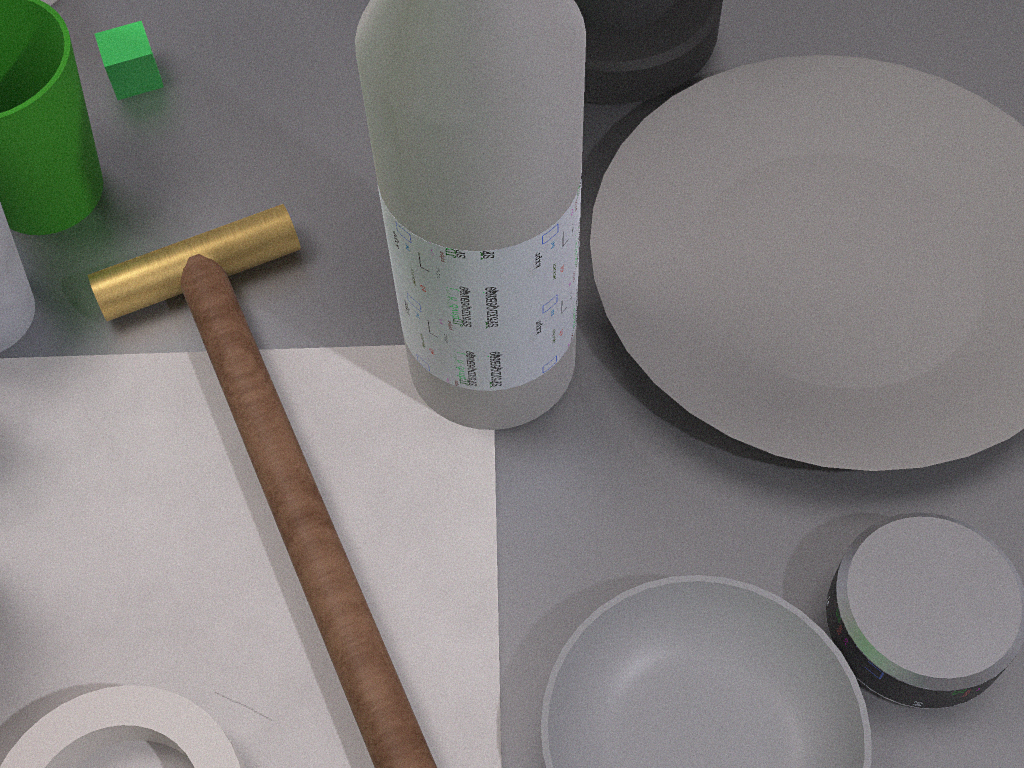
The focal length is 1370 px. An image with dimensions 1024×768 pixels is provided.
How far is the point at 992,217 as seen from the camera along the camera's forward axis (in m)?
0.751

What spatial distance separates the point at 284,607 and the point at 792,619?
238mm

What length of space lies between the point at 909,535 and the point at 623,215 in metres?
0.233

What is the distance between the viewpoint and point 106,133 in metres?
0.806

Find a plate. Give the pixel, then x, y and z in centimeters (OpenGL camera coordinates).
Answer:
[824, 260], at (17.0, 6.7, -74.4)

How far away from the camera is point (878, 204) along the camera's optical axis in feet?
2.501

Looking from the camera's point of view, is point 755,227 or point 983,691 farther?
point 755,227

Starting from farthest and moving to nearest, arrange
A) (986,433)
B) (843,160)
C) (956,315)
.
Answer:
(843,160), (956,315), (986,433)

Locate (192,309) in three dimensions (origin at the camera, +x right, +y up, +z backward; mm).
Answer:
(-168, 39, -718)

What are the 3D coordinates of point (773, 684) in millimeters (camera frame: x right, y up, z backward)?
(119, -137, -623)

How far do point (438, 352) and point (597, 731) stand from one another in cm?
18.8

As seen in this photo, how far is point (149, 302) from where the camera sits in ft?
2.395

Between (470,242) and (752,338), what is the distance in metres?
0.217

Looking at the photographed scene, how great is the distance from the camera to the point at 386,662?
0.617m

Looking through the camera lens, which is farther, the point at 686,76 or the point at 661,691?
the point at 686,76

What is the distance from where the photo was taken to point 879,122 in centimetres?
78.3

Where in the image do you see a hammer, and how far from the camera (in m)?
[277,459], 0.664 m

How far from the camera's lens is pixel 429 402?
702 millimetres

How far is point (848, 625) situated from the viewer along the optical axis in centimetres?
61.0
